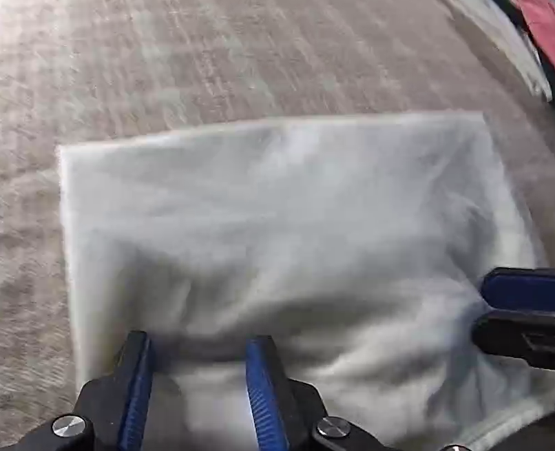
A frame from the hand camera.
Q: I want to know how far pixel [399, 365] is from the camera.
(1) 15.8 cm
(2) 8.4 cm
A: 1
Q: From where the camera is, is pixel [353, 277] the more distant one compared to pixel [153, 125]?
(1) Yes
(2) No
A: 2
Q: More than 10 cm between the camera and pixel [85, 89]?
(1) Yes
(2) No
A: 1
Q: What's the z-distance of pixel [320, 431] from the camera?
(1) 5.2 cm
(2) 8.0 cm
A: 2
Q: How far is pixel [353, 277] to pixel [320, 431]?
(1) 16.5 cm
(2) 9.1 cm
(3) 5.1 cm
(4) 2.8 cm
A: 2
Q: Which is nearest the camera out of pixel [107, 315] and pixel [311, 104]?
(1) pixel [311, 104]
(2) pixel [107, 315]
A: 2
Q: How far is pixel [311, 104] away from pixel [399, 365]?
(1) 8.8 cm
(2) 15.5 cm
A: 2
